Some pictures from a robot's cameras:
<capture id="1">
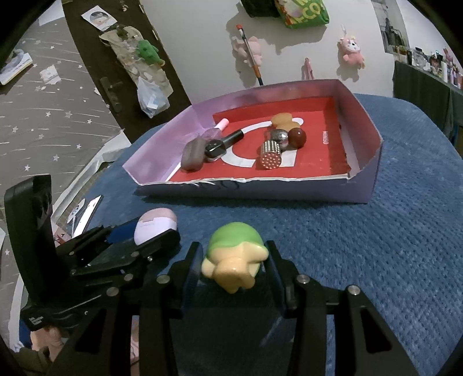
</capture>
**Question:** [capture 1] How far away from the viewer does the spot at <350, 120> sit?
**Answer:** 7.3 inches

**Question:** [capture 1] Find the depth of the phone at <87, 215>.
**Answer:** 13.4 inches

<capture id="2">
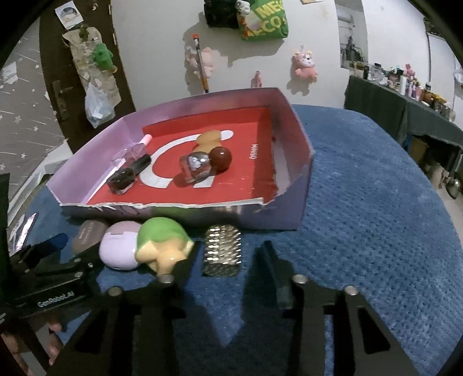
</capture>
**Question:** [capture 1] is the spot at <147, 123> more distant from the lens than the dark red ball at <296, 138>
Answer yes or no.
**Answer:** yes

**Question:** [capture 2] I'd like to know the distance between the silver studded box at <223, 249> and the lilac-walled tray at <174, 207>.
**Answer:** 1.7 inches

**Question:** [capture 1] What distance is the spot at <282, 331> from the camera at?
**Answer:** 3.8 inches

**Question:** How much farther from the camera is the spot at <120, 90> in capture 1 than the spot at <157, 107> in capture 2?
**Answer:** 19.2 inches

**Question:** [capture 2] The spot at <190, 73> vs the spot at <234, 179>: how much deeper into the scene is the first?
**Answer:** 35.1 inches

